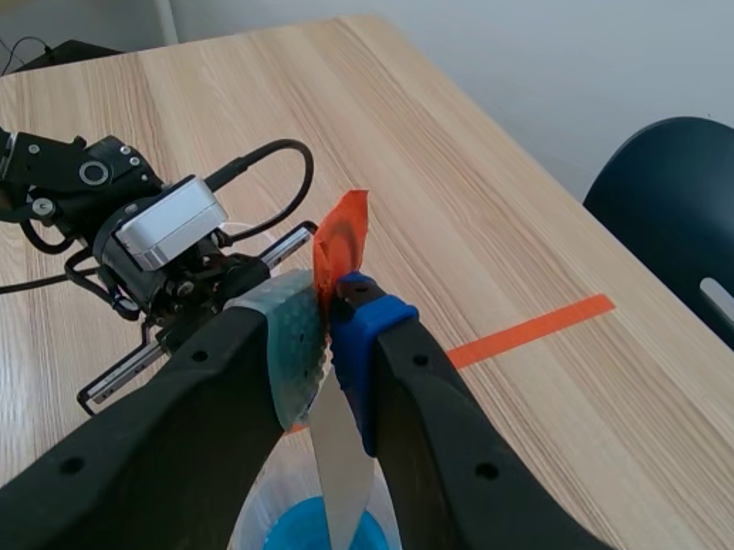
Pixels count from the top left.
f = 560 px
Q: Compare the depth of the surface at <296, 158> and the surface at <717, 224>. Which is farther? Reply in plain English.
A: Between the surface at <296, 158> and the surface at <717, 224>, the more distant from the lens is the surface at <296, 158>.
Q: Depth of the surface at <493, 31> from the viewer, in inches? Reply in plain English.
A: From the viewpoint of this photo, the surface at <493, 31> is 39.5 inches away.
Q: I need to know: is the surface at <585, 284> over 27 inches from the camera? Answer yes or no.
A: No.
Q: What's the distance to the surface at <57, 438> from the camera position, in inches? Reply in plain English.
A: The distance from the camera to the surface at <57, 438> is 16.8 inches.
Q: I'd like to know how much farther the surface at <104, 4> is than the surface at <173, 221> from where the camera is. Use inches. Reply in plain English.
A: In this image, the surface at <104, 4> is behind the surface at <173, 221> by roughly 43.1 inches.
